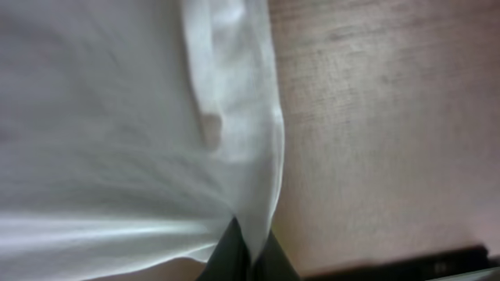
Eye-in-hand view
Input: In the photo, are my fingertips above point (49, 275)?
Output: yes
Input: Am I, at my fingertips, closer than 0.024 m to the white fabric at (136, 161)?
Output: no
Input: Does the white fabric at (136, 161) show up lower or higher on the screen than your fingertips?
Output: higher
